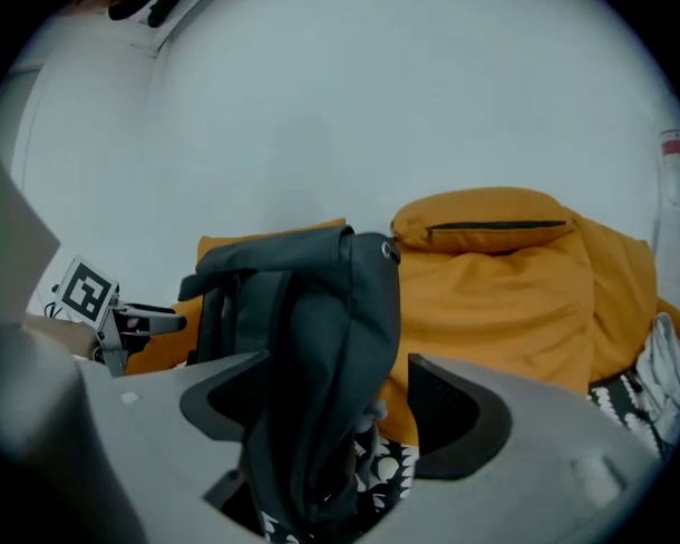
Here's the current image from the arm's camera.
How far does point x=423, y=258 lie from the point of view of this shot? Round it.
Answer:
26 cm
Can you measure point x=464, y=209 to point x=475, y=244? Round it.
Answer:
6 cm
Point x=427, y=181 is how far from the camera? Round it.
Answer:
35 cm
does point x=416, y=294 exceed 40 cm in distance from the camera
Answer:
No
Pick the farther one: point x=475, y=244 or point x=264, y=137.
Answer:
Point x=264, y=137
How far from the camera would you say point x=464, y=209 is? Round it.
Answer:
22 cm
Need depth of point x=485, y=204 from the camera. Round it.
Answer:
21 cm
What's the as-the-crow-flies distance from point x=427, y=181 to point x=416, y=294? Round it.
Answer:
29 cm
